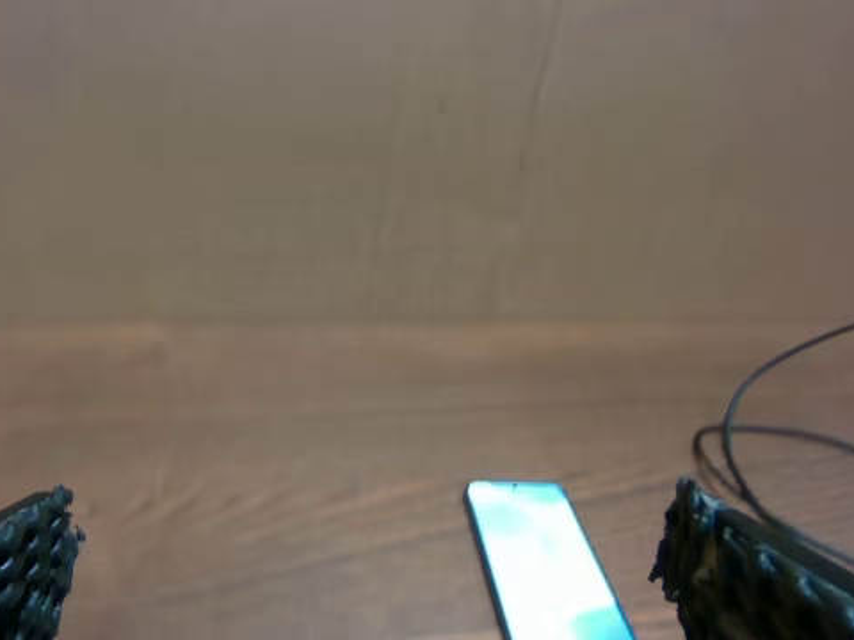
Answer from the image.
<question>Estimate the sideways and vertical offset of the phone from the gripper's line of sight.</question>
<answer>0.124 meters to the right, 0.232 meters down</answer>
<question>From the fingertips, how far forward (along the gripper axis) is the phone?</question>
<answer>0.166 meters</answer>
